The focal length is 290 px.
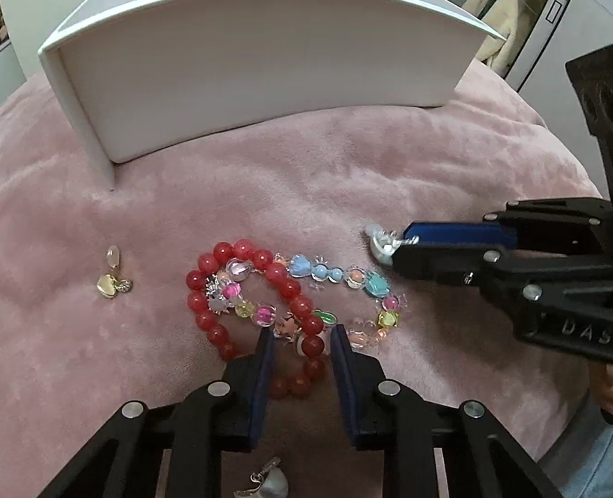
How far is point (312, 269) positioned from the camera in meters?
0.136

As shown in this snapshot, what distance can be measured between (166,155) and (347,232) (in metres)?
0.113

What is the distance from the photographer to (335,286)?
0.135m

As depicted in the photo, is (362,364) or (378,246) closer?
(362,364)

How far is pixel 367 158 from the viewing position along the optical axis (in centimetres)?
16.8

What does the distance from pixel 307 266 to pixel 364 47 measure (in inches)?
5.23

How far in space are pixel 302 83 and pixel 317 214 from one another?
0.266ft

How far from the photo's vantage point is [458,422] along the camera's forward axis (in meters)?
0.061

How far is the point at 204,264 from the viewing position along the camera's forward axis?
128 millimetres

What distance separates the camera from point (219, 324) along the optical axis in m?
0.121

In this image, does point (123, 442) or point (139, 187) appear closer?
point (123, 442)

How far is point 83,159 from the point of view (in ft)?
0.447

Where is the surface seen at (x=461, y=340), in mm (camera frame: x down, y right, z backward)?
(48, 83, -129)

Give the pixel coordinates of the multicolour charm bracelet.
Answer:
[342,277]

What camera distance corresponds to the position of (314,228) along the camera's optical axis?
0.474ft

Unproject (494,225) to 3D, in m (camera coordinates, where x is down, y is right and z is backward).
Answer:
(-0.013, 0.093, -0.118)

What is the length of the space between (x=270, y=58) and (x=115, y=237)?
124 millimetres

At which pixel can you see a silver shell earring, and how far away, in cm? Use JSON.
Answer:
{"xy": [263, 492], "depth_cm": 8.4}

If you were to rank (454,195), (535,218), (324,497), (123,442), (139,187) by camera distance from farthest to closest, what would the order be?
(454,195) > (139,187) > (535,218) > (324,497) > (123,442)
